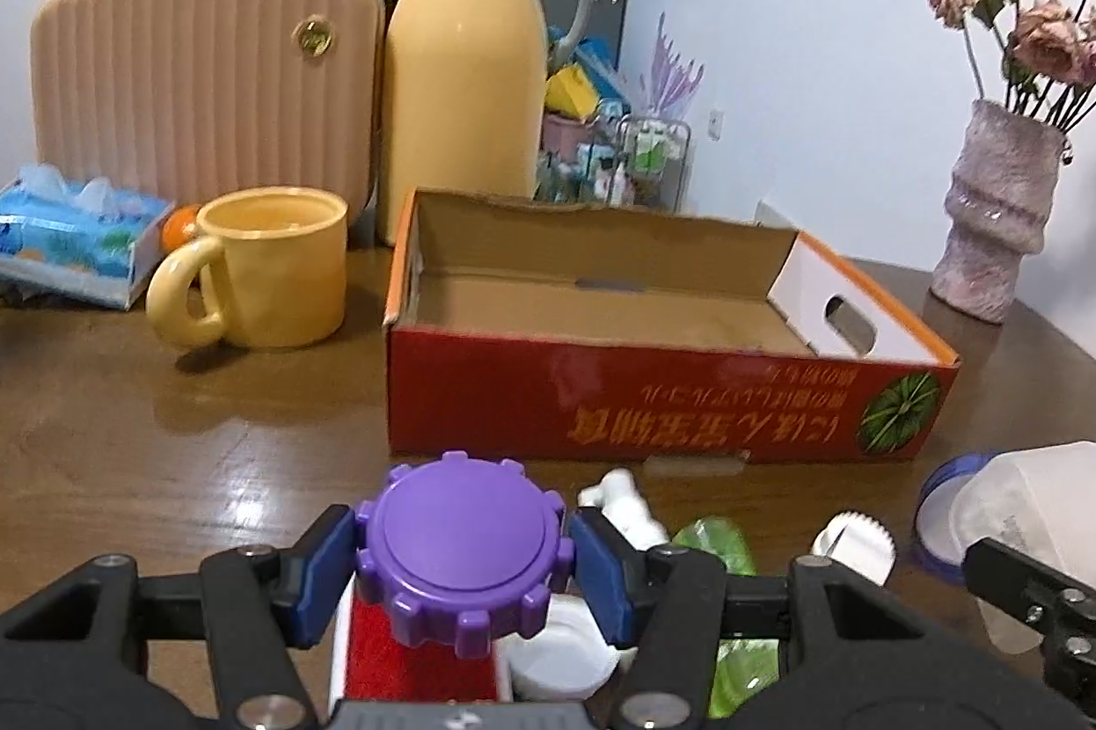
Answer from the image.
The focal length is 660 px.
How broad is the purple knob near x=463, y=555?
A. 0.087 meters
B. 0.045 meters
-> B
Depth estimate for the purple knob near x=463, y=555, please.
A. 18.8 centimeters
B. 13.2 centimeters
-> B
